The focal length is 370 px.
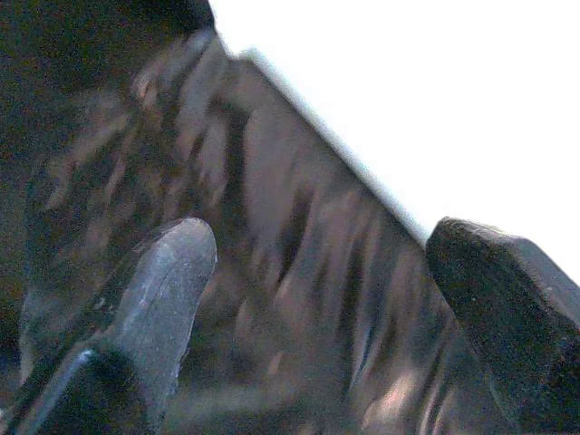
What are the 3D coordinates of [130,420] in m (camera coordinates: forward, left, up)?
(0.062, 0.027, -0.034)

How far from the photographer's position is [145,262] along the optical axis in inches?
2.78

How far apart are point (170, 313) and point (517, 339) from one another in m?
0.07

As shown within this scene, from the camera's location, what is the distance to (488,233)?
80mm

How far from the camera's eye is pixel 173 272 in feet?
0.24

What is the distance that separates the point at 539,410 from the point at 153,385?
6.8cm

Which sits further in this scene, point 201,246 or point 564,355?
point 201,246

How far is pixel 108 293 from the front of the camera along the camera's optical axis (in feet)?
0.21

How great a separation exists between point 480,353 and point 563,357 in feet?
0.07

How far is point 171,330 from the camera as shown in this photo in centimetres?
7.3

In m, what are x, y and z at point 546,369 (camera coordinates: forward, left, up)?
(0.061, -0.042, -0.025)

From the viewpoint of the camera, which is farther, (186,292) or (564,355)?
(186,292)

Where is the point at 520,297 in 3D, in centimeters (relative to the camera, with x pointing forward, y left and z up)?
(6.7, -4.2, -1.5)

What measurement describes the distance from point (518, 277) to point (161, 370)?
0.225 ft

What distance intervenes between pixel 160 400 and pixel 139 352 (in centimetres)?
1.4

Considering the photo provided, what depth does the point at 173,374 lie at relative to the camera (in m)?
0.07

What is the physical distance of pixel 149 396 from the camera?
6.6 cm

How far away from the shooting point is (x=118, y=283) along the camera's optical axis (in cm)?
6.6

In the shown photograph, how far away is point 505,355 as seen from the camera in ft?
0.23
